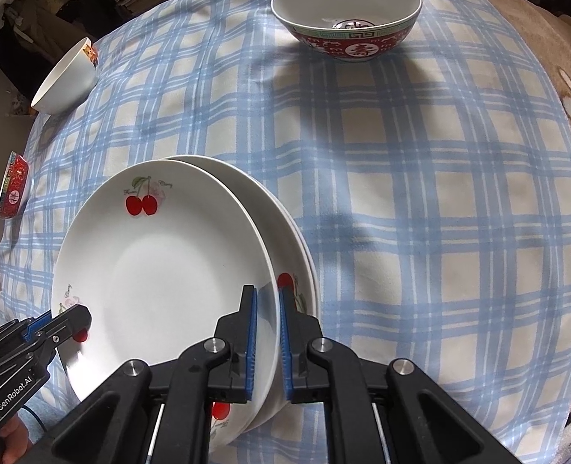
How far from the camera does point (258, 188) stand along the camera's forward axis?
13.0 cm

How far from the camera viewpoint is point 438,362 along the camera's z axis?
0.125 meters

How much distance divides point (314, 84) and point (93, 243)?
208 millimetres

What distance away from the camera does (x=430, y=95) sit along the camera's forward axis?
151mm

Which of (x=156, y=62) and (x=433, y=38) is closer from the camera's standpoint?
(x=433, y=38)

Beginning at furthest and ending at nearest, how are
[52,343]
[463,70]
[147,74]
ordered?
[147,74] > [463,70] > [52,343]

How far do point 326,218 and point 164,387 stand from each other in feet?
0.397

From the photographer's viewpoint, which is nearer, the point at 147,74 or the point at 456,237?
the point at 456,237

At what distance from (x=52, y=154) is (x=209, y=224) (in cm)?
30.0

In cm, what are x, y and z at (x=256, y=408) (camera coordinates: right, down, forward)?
(-1.2, 7.9, 9.9)

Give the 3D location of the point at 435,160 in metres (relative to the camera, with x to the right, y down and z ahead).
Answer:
(0.096, -0.045, 0.145)

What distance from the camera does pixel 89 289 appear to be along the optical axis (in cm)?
16.2

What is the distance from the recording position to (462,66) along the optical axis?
0.145 metres

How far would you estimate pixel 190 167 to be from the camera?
135 mm

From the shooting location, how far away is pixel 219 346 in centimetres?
7.6

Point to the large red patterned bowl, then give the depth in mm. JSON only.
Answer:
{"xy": [346, 11], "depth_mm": 169}

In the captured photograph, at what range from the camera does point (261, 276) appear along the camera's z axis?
0.125 m

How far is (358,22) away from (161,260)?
25.0 centimetres
